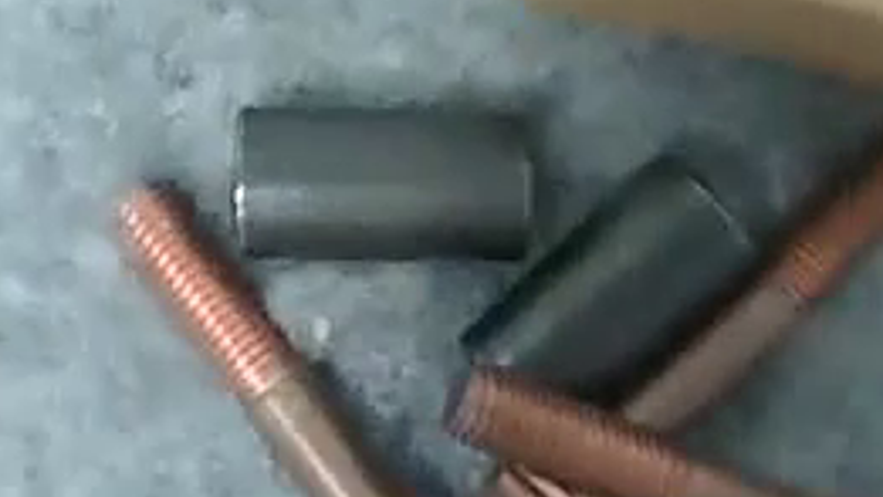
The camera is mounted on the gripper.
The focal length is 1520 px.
In the horizontal range covered by the dark sleeve at [614, 282] and the loose sleeve at [383, 180], is the loose sleeve at [383, 180] at the right or left end? Answer in JSON. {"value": "left"}
Which direction, right or left, would you tug the crossed bolt at [833, 231] to get it farther from the middle of the image? Answer in JSON. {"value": "right"}
To move the bare bolt at [715, 495] onto the spot of the loose sleeve at [383, 180] by the shortest path, which way does it go in the image, right or left? Answer in JSON. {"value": "left"}
Which object has less sideways clearance from the picture's left border, the crossed bolt at [833, 231] or the dark sleeve at [614, 282]? Answer in JSON. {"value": "the dark sleeve"}
If this image loads line by line from the top down, which of the bare bolt at [715, 495] or the loose sleeve at [383, 180] appears on screen first? Answer in JSON. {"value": "the loose sleeve"}
